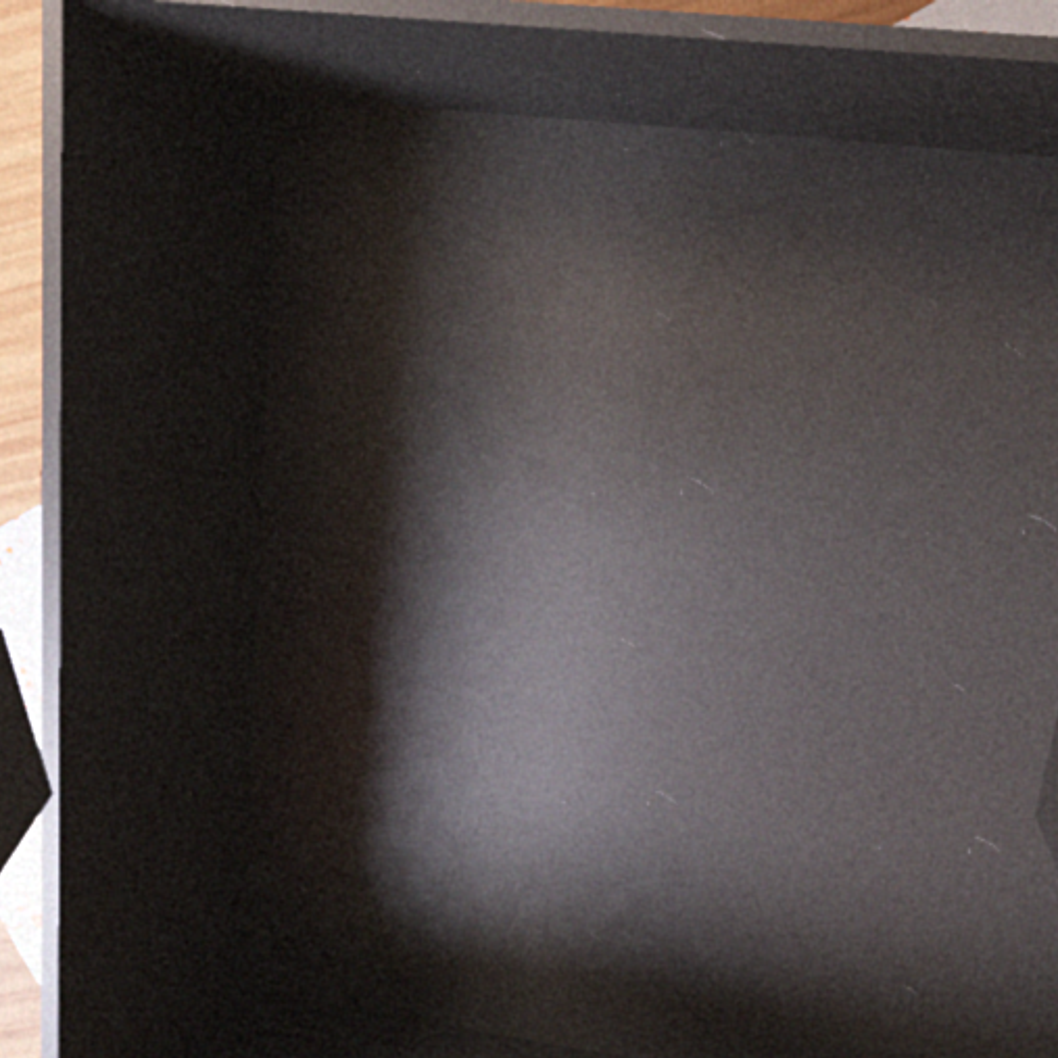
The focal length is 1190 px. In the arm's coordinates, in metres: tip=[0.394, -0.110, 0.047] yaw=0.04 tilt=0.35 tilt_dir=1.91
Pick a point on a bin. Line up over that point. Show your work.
Bin: at (658, 549)
Spot straight below the gripper: (616, 589)
Error right in the image ≈ 0.006 m
Error up in the image ≈ 0.007 m
Image right, in the arm's axes = (cos(yaw), sin(yaw)) = (cos(0.04), sin(0.04)) = (0.999, 0.040)
Image up, in the arm's axes = (-sin(yaw), cos(yaw)) = (-0.040, 0.999)
Move = error right * image right + error up * image up = 0.006 * (0.999, 0.040) + 0.007 * (-0.040, 0.999) = (0.006, 0.007) m
Goal = tip + move = (0.394, -0.110) + (0.006, 0.007) = (0.400, -0.103) m
Distance to move = sqrt(0.006^2 + 0.007^2) = 0.009 m
Lined up before the move (within 0.02 m)? 0.009 < 0.02, so yes
